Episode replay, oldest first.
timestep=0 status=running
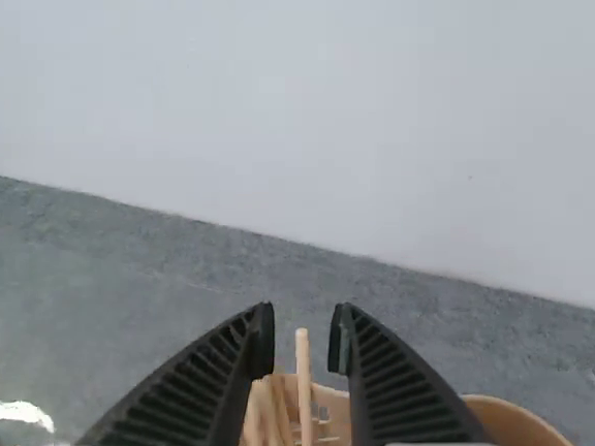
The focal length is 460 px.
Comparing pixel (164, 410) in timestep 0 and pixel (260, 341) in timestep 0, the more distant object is pixel (260, 341) in timestep 0.
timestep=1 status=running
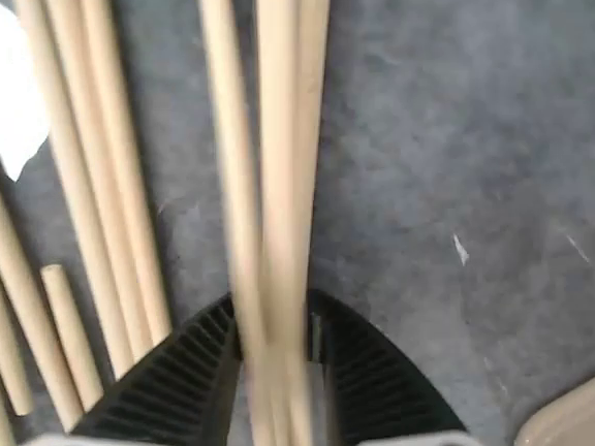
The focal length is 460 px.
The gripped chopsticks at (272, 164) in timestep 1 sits 0.103 m from the camera.
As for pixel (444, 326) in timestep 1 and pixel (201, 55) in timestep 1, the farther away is pixel (444, 326) in timestep 1.
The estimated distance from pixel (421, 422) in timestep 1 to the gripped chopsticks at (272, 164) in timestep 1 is 0.060 m.
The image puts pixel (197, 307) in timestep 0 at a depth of 0.431 m.
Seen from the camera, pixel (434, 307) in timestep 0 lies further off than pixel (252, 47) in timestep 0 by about 0.060 m.
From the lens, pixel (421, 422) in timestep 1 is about 0.084 m away.
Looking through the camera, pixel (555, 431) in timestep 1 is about 0.135 m away.
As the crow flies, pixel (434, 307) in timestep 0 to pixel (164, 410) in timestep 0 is 0.401 m.
